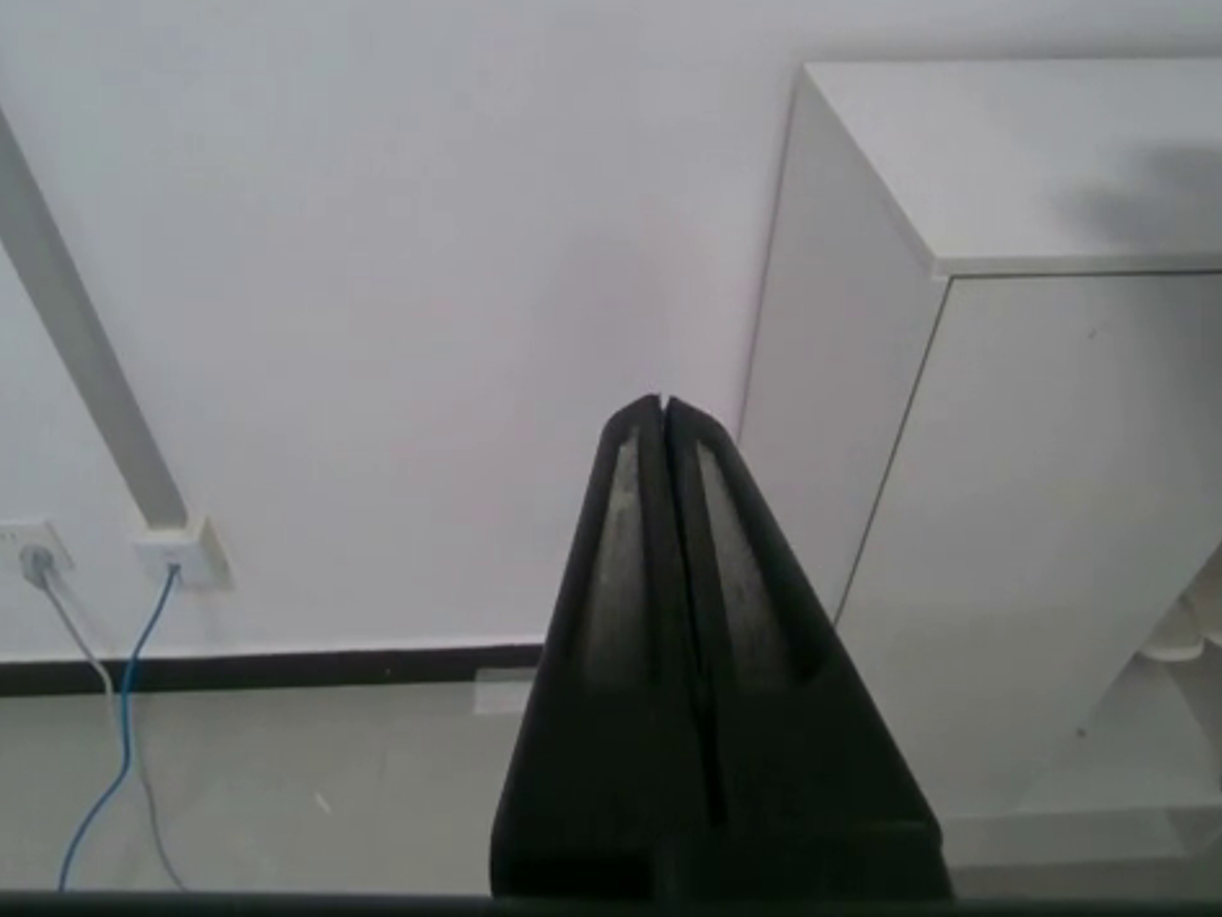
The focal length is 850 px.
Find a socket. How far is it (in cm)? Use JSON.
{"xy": [187, 546], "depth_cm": 84.6}
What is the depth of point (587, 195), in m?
0.642
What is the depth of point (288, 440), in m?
0.789
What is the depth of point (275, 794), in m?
0.976
